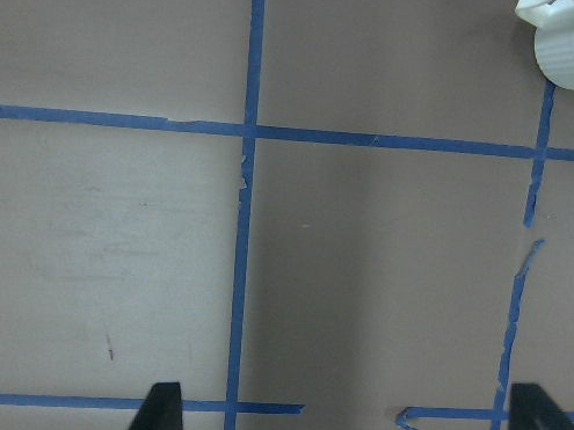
- Does the spot at 229,304 sit beyond the 30 in mark from the camera? (Y/N)
- N
- Report the depth value at the spot at 35,366.
- 18.5 in
- What's the distance to the spot at 187,53 from the camera position?
- 16.5 in
- How far back from the lens is the spot at 219,326?
- 18.3 in
- Measure the spot at 219,326 to the spot at 194,427, straight line.
- 3.8 in
